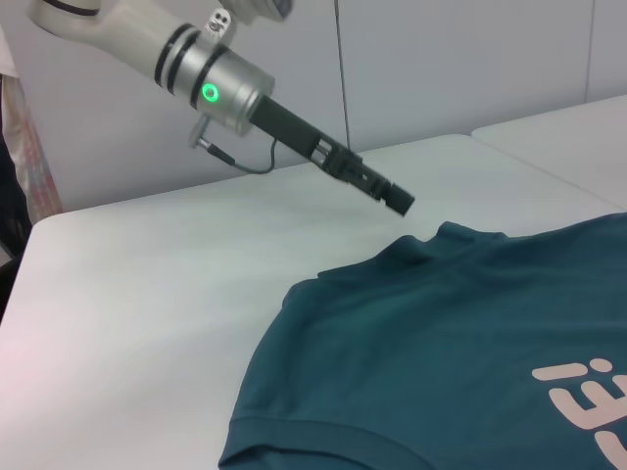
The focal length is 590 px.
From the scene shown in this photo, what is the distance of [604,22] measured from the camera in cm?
90.2

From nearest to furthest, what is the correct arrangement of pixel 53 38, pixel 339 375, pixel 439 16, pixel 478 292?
pixel 339 375 < pixel 478 292 < pixel 53 38 < pixel 439 16

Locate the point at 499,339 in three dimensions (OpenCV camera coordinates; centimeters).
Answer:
(13.0, 7.5, 43.4)

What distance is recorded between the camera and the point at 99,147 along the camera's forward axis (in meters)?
0.785

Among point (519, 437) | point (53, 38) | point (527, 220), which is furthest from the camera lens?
point (53, 38)

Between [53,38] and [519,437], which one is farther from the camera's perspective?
[53,38]

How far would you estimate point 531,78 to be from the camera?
91.1 cm

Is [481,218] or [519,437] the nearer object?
[519,437]

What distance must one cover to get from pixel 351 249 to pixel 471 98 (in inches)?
16.48

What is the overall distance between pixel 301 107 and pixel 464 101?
25.3 cm

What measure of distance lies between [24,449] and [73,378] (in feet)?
0.238

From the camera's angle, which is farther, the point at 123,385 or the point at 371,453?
the point at 123,385

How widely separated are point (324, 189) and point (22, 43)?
399mm

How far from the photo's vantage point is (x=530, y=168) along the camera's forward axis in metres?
0.729

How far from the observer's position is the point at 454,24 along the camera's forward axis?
2.751 ft

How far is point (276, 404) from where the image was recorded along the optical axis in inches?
15.61

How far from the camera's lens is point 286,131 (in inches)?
18.07

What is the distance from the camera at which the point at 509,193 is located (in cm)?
67.4

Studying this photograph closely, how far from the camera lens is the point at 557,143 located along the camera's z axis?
2.626 feet

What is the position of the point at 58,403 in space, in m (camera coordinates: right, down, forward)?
(-0.191, 0.122, 0.438)

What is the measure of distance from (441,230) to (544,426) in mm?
271

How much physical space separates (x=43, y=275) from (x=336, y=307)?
33.4 centimetres

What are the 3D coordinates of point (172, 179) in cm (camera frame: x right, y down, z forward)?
(-20.5, -8.0, 83.1)
